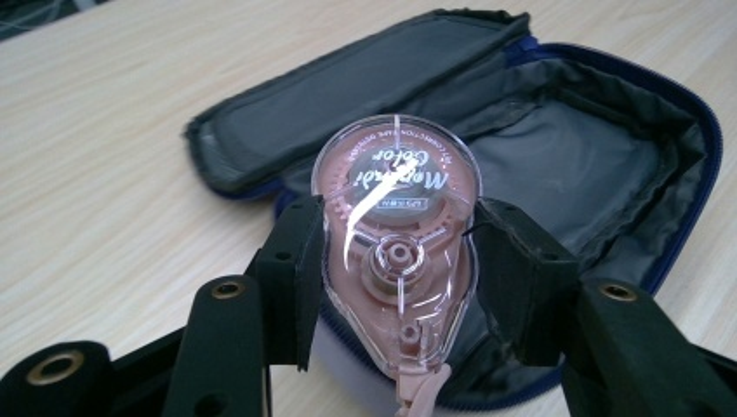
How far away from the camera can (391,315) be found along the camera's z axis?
9.2 centimetres

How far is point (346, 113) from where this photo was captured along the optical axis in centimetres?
22.0

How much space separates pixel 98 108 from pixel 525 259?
310 millimetres

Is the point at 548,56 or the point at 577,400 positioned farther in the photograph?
the point at 548,56

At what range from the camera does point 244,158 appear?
0.202 metres

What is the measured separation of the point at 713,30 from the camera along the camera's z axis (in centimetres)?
29.4

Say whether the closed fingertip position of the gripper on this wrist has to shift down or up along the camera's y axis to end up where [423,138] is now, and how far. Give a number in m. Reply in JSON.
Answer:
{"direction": "up", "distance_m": 0.030}

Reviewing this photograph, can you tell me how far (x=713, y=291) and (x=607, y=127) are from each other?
10.5 centimetres

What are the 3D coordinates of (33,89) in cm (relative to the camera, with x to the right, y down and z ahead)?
(-25.5, -9.1, 28.5)

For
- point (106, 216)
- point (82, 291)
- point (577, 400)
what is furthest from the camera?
point (106, 216)

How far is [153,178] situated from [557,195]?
24.1 cm

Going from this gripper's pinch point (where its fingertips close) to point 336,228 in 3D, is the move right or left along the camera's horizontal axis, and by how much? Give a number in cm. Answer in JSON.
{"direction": "left", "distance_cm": 1.9}

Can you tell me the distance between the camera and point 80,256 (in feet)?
0.670

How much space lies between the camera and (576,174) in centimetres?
21.9

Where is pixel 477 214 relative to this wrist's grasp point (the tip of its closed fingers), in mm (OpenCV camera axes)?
(19, -6, -14)

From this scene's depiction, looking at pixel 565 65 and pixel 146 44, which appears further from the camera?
pixel 146 44

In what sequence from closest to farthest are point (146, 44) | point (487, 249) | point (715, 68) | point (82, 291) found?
1. point (487, 249)
2. point (82, 291)
3. point (715, 68)
4. point (146, 44)

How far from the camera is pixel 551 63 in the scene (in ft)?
0.774

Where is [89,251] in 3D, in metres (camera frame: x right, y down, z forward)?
(-0.154, 0.023, 0.206)

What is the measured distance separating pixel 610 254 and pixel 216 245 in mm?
204

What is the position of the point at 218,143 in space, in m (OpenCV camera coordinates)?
(-0.081, -0.035, 0.203)

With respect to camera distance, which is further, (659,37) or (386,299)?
(659,37)

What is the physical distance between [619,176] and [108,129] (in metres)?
0.327

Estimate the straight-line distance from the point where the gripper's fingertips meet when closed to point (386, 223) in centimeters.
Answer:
1.2

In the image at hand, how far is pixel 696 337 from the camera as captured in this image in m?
0.171

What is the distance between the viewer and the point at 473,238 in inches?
3.97

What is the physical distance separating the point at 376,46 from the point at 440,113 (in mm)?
76
